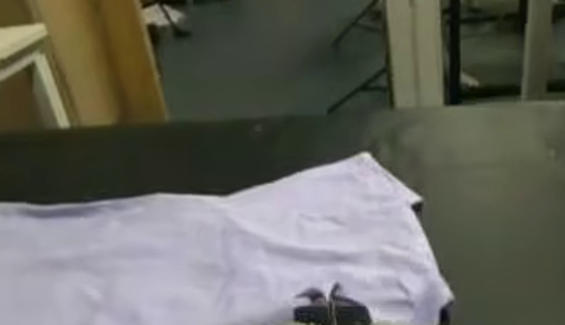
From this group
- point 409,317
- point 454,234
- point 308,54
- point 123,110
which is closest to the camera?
point 409,317

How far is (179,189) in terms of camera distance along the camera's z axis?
1.657 ft

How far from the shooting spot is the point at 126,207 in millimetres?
457

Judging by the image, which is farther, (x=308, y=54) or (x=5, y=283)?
(x=308, y=54)

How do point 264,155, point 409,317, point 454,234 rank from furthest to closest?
point 264,155 > point 454,234 > point 409,317

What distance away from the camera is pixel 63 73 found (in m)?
2.121

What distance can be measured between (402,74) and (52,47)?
1397mm

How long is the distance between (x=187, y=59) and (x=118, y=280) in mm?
3398

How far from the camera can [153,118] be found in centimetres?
247.5

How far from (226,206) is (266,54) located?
317.3 cm

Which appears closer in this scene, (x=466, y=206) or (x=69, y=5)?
(x=466, y=206)

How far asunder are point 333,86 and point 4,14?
153.8 centimetres

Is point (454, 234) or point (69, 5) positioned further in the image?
point (69, 5)

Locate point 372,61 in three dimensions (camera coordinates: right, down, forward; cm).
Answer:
(51.2, -57.0, 314.1)

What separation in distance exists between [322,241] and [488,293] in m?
0.116

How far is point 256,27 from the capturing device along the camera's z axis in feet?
13.513

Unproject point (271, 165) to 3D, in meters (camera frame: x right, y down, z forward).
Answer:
(-0.010, 0.003, 0.519)

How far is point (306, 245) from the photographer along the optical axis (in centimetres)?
38.6

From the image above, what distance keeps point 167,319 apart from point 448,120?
1.115 feet

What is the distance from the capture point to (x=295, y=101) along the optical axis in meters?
2.803

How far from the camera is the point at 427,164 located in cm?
48.1

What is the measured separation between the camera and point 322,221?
0.412 metres

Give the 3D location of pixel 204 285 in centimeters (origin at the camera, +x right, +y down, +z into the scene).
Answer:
(-5.2, 8.1, 36.6)
